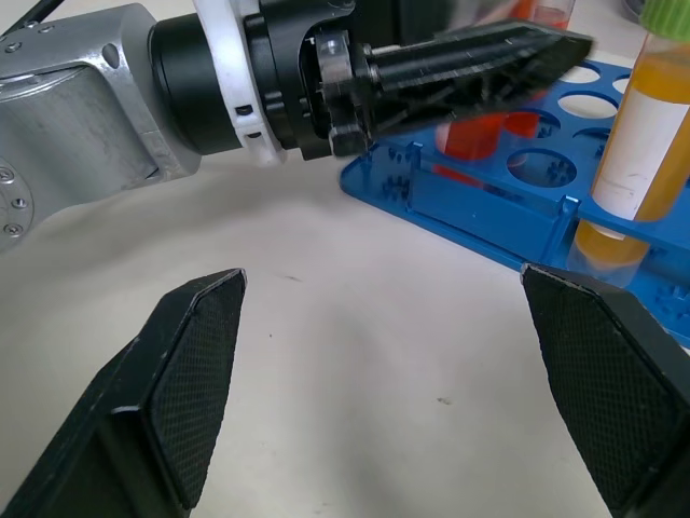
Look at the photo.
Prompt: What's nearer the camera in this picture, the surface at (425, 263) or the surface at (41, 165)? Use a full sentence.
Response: Looking at the surface at (425, 263) and the surface at (41, 165), the camera sits closer to the surface at (41, 165).

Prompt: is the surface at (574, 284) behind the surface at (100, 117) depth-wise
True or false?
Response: False.

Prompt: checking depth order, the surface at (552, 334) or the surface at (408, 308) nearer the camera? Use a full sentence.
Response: Looking at the surface at (552, 334) and the surface at (408, 308), what sits nearer the lens is the surface at (552, 334).

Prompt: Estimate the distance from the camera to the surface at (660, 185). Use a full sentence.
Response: The z-distance from the camera to the surface at (660, 185) is 0.15 m.

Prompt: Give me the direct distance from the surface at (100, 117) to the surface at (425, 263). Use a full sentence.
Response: The surface at (100, 117) and the surface at (425, 263) sit about 0.15 m from each other.

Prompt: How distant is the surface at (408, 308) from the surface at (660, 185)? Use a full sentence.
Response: The vector from the surface at (660, 185) to the surface at (408, 308) has a length of 0.10 m.

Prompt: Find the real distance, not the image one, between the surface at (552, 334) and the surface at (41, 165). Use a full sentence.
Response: The 3D distance between the surface at (552, 334) and the surface at (41, 165) comes to 0.15 m.

